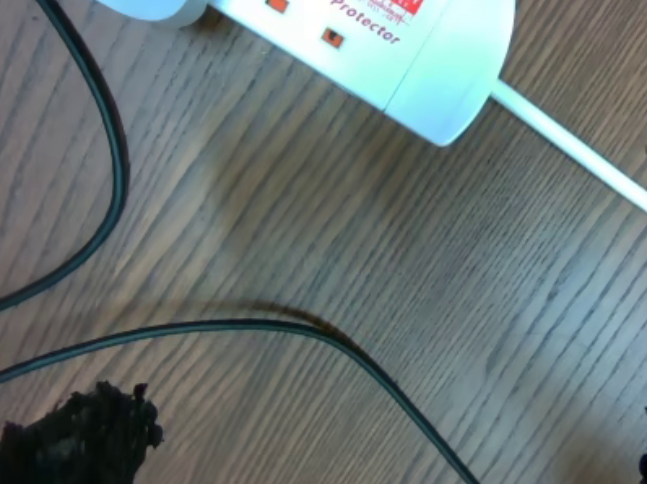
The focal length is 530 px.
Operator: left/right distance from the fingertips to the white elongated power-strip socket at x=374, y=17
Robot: 1.1cm to the left
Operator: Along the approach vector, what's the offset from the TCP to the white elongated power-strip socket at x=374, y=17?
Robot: 12.8cm
